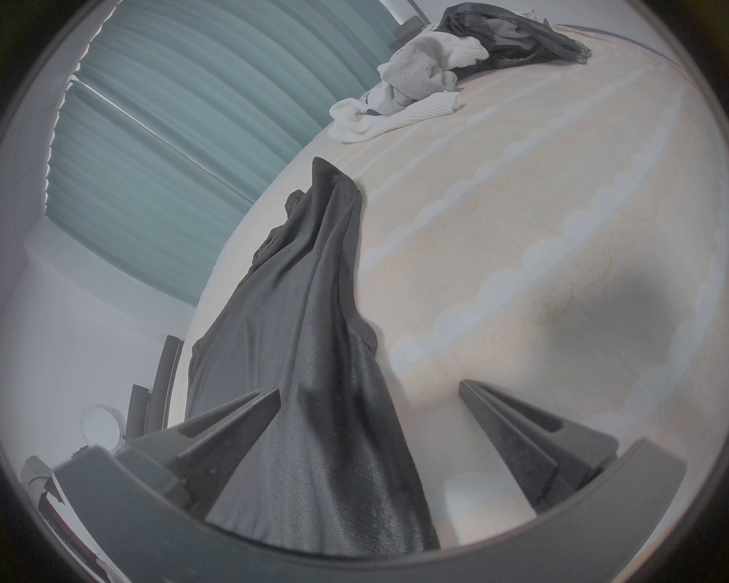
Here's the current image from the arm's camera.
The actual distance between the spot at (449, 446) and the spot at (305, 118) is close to 166.2 centimeters.
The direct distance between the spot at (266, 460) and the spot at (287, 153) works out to 166.4 centimeters.
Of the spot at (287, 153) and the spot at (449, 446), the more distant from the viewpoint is the spot at (287, 153).
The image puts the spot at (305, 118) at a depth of 105.2 centimeters.
